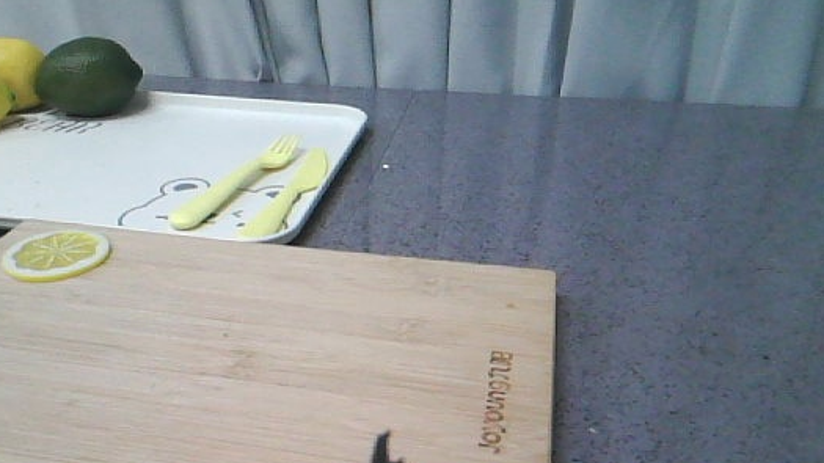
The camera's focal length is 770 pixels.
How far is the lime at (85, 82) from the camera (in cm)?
65.9
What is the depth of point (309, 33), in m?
0.762
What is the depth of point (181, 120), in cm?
68.6
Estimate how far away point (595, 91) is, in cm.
72.8
